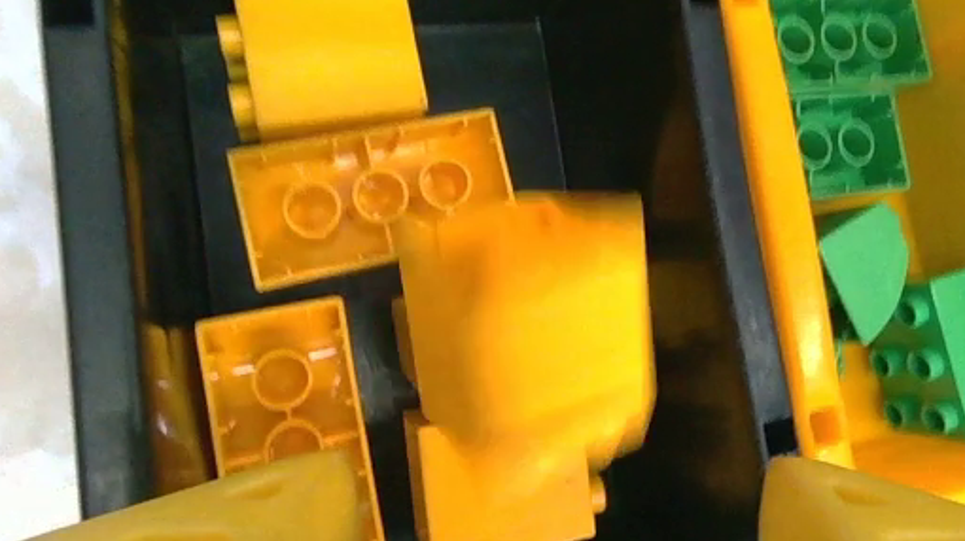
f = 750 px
From the hand's current position, the black bin near (76, 142) is to the left.
Measured left/right from the fingertips, the blurry yellow brick near (530, 328) sits 0.006 m to the left.
The TCP, moving up or down in the tool frame to center on the black bin near (76, 142), needs to go 0.034 m up.
The blurry yellow brick near (530, 328) lies ahead of the gripper tips, along the gripper axis, by 0.060 m.
